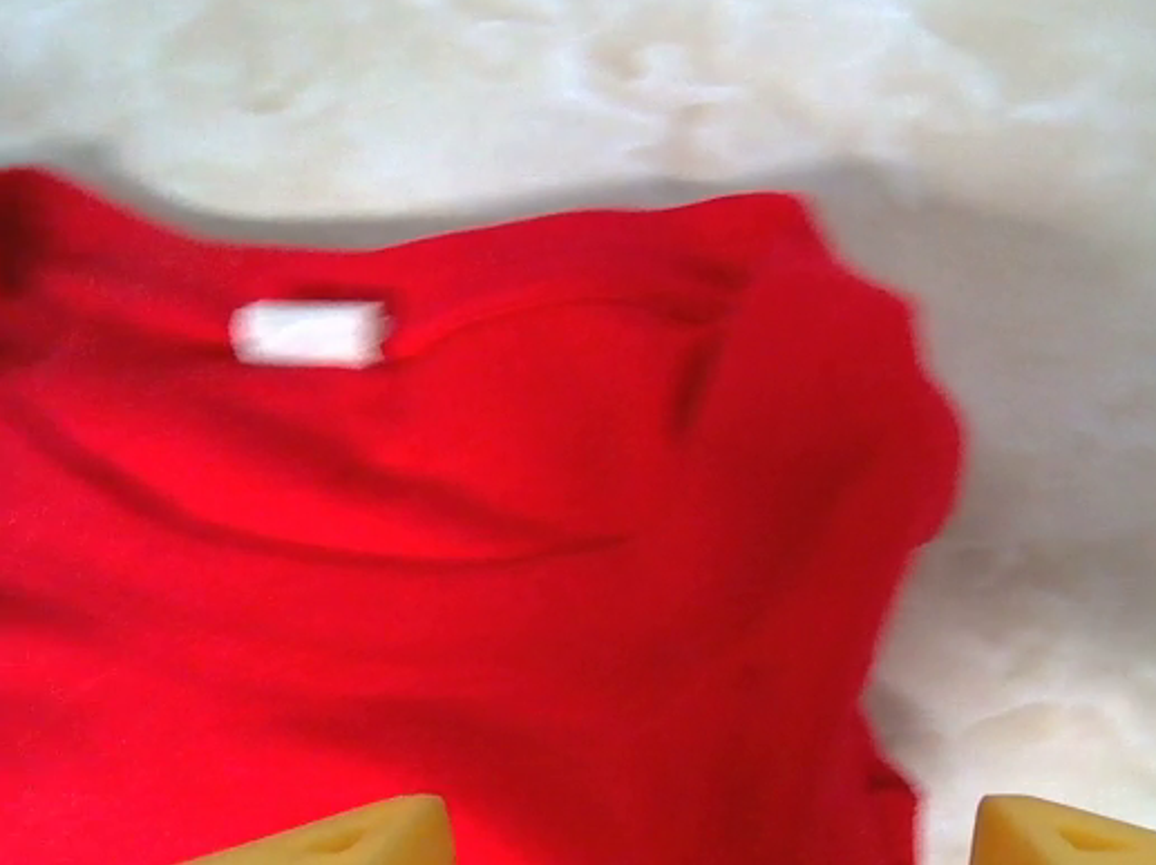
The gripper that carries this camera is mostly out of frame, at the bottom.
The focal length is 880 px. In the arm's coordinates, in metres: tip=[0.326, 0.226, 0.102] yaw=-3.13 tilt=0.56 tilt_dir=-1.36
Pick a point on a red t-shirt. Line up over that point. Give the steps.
Red t-shirt: at (555, 566)
Where the gripper would land: (763, 718)
Gap right in the image ~ -0.032 m
Gap up in the image ~ 0.031 m
Image right, in the arm's axes = (cos(yaw), sin(yaw)) = (cos(-3.13), sin(-3.13)) = (-1.000, -0.012)
Image up, in the arm's axes = (-sin(yaw), cos(yaw)) = (0.012, -1.000)
Move = gap right * image right + gap up * image up = -0.032 * (-1.000, -0.012) + 0.031 * (0.012, -1.000) = (0.032, -0.031) m
Goal = tip + move = (0.326, 0.226) + (0.032, -0.031) = (0.358, 0.195) m
Length of the move = sqrt(0.032**2 + (-0.031)**2) = 0.045 m
Already lined up (within 0.02 m)? 0.045 >= 0.02, so no
